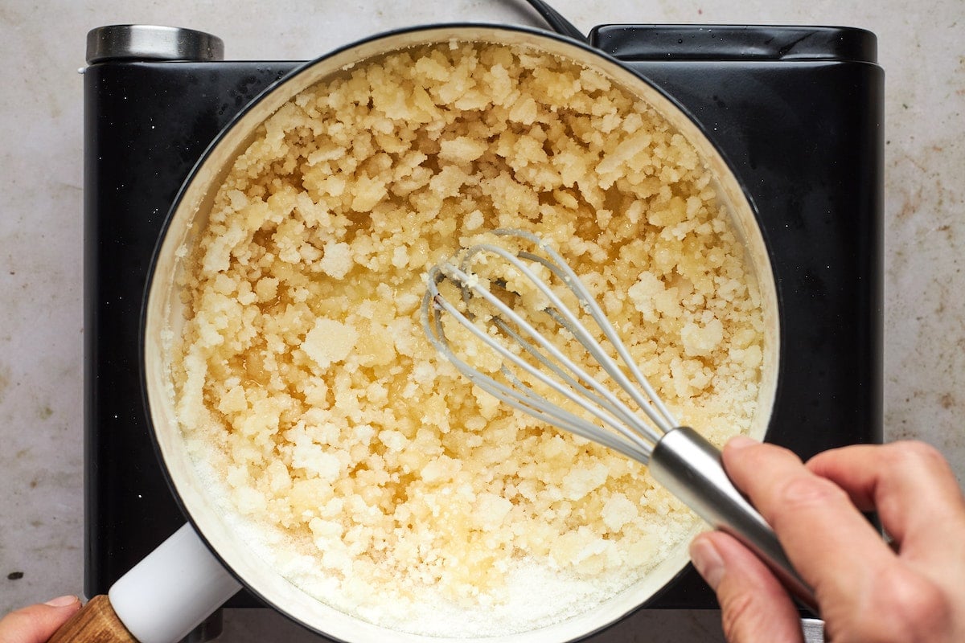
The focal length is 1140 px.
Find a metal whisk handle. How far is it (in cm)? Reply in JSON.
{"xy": [720, 501], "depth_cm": 33.8}
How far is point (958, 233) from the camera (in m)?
0.51
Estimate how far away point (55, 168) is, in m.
0.51
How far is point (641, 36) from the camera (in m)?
0.42
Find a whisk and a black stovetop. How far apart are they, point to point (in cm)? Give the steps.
Whisk: pixel (575, 382), depth ≈ 42.5 cm
Black stovetop: pixel (709, 71), depth ≈ 41.6 cm
Gap in the image plane ≈ 12.4 cm
Depth gap = 42.5 − 41.6 = 0.9 cm
Distance = √(gap in the image plane² + depth gap²) = √(12.4² + 0.9²) = 12.4 cm
